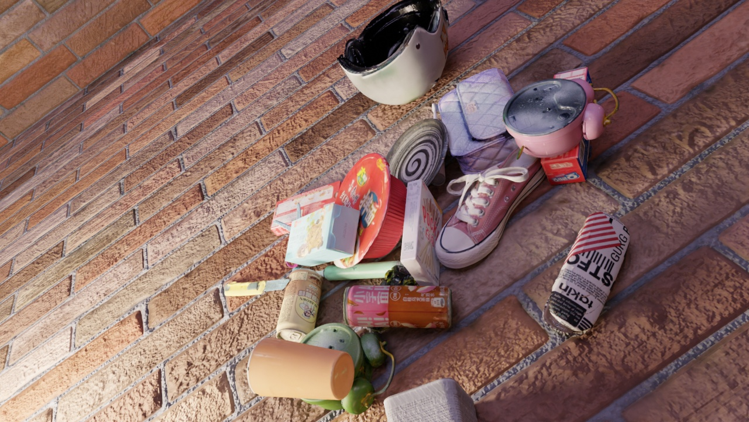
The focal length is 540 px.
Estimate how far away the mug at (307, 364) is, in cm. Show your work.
Edges: (247, 366), (354, 372)
Physical size parallel to the image plane ≈ 13.9 cm
Size in the image = √((354 − 247)² + (372 − 366)²) = 107 px
Distance = focal length × physical size ÷ size in the image = 540 × 13.9 ÷ 107 = 70.1 cm
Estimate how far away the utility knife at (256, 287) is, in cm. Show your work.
Edges: (224, 289), (286, 286)
Physical size parallel to the image plane ≈ 11.0 cm
Size in the image = √((286 − 224)² + (289 − 286)²) = 62 px
Distance = focal length × physical size ÷ size in the image = 540 × 11.0 ÷ 62 = 95.8 cm
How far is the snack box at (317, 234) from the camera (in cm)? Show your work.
Edges: (289, 234), (356, 234)
Physical size parallel to the image plane ≈ 11.2 cm
Size in the image = 356 − 289 = 67 px
Distance = focal length × physical size ÷ size in the image = 540 × 11.2 ÷ 67 = 90.3 cm
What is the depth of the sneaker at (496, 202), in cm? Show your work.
Edges: (518, 150), (440, 262)
Physical size parallel to the image plane ≈ 20.6 cm
Size in the image = √((518 − 440)² + (262 − 150)²) = 136 px
Distance = focal length × physical size ÷ size in the image = 540 × 20.6 ÷ 136 = 81.8 cm
